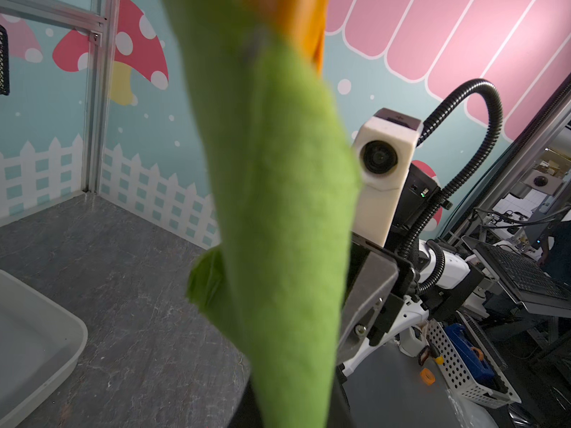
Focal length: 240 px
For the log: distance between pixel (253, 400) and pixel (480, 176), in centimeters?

About 73.5 centimeters

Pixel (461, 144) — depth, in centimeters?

About 56.0 centimeters

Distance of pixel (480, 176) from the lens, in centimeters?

About 58.4 centimeters

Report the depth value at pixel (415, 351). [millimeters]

About 734 millimeters

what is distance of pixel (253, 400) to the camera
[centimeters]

About 6.2 centimeters

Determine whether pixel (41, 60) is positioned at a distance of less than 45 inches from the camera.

Yes

